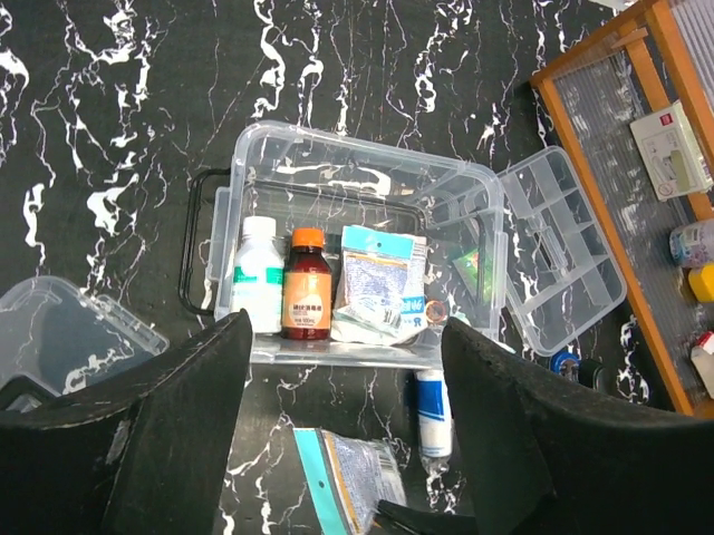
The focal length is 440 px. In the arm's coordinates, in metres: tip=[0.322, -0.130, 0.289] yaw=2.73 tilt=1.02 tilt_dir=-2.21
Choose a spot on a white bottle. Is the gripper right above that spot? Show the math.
White bottle: at (259, 288)
Spot straight below the gripper: (249, 321)
Offset right in the picture ≈ 0.002 m
Offset up in the picture ≈ 0.028 m
Picture right, in the arm's axes = (cos(yaw), sin(yaw)) = (cos(2.73), sin(2.73)) = (-0.916, 0.400)
Picture up, in the arm's axes = (-sin(yaw), cos(yaw)) = (-0.400, -0.916)
Move = offset right × picture right + offset up × picture up = 0.002 × (-0.916, 0.400) + 0.028 × (-0.400, -0.916) = (-0.013, -0.025) m
Goal = tip + move = (0.322, -0.130) + (-0.013, -0.025) = (0.309, -0.155) m
Distance to move = √((-0.013)² + (-0.025)²) = 0.028 m
Lined up (within 0.02 m)? 0.028 ≥ 0.02, so no
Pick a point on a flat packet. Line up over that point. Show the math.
Flat packet: at (379, 284)
Spot straight below the gripper: (249, 321)
Offset right in the picture ≈ 0.116 m
Offset up in the picture ≈ 0.035 m
Picture right, in the arm's axes = (cos(yaw), sin(yaw)) = (cos(2.73), sin(2.73)) = (-0.916, 0.400)
Picture up, in the arm's axes = (-sin(yaw), cos(yaw)) = (-0.400, -0.916)
Move = offset right × picture right + offset up × picture up = 0.116 × (-0.916, 0.400) + 0.035 × (-0.400, -0.916) = (-0.120, 0.014) m
Goal = tip + move = (0.322, -0.130) + (-0.120, 0.014) = (0.202, -0.116) m
Distance to move = √((-0.120)² + 0.014²) = 0.121 m
Lined up before the move (within 0.02 m)? 0.121 ≥ 0.02, so no
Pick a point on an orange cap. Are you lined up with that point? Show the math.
Orange cap: at (308, 237)
Spot straight below the gripper: (249, 321)
Offset right in the picture ≈ 0.045 m
Offset up in the picture ≈ 0.074 m
Picture right, in the arm's axes = (cos(yaw), sin(yaw)) = (cos(2.73), sin(2.73)) = (-0.916, 0.400)
Picture up, in the arm's axes = (-sin(yaw), cos(yaw)) = (-0.400, -0.916)
Move = offset right × picture right + offset up × picture up = 0.045 × (-0.916, 0.400) + 0.074 × (-0.400, -0.916) = (-0.071, -0.050) m
Goal = tip + move = (0.322, -0.130) + (-0.071, -0.050) = (0.251, -0.180) m
Distance to move = √((-0.071)² + (-0.050)²) = 0.087 m
Lined up (within 0.02 m)? 0.087 ≥ 0.02, so no
